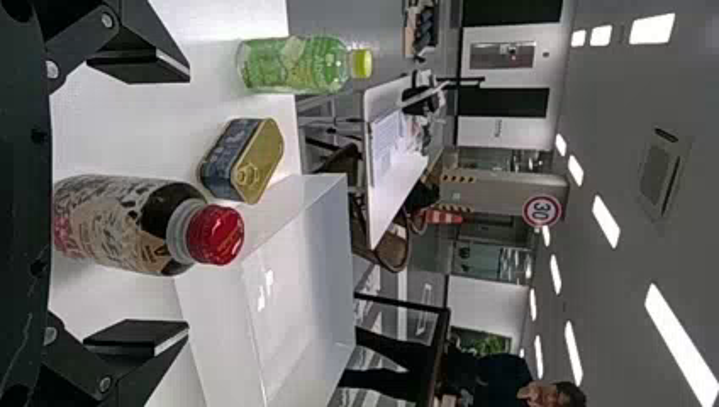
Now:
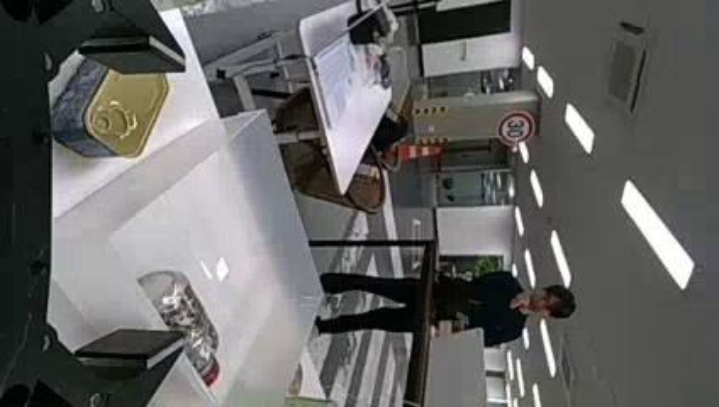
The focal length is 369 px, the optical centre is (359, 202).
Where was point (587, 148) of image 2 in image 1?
[612, 242]
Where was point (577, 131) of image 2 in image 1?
[603, 223]
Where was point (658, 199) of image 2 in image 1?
[684, 308]
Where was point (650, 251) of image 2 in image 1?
[672, 363]
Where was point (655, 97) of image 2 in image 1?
[686, 205]
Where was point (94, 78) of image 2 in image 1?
[239, 140]
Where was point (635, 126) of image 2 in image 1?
[663, 229]
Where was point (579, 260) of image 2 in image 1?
[594, 360]
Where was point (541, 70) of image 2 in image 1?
[573, 159]
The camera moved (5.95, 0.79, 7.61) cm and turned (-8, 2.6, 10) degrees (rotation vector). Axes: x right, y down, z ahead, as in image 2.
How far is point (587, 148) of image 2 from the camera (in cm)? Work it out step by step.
Same point in image 1: (612, 242)
Lens distortion: small
Without the rotation = (612, 242) rotated by (8, -2.6, -10) degrees = (587, 148)
Shift in x = 587 - 587 = 0 px, too small to triangulate
Depth ~ 476.2 cm
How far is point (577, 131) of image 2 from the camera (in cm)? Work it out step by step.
Same point in image 1: (603, 223)
Lens distortion: small
Without the rotation = (603, 223) rotated by (8, -2.6, -10) degrees = (577, 131)
Shift in x = 577 - 577 = 0 px, too small to triangulate
Depth ~ 511.6 cm
